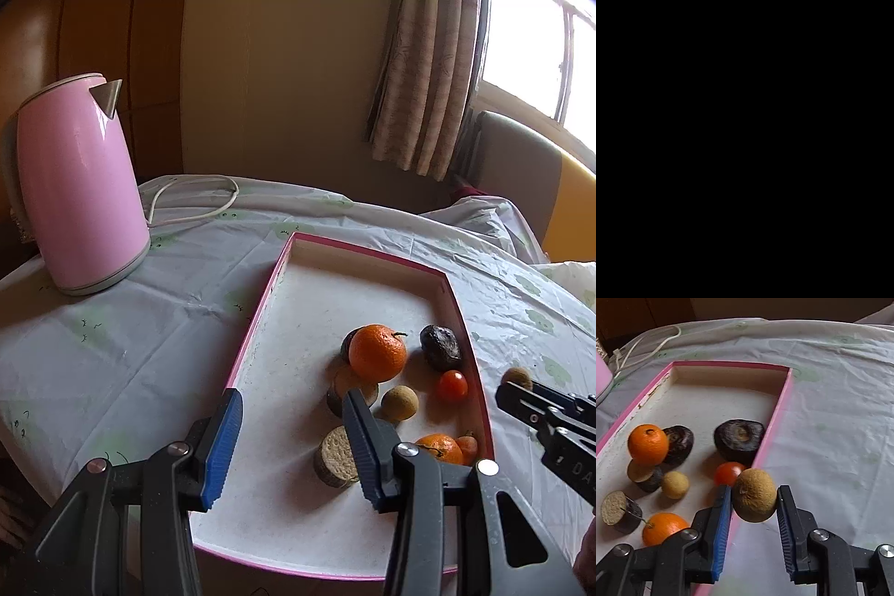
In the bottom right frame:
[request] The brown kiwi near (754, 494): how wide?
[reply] 2.3 cm.
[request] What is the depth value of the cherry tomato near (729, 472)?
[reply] 18.0 cm.
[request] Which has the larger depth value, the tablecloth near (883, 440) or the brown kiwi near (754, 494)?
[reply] The tablecloth.
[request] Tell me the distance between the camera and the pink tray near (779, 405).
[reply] 22.1 cm.
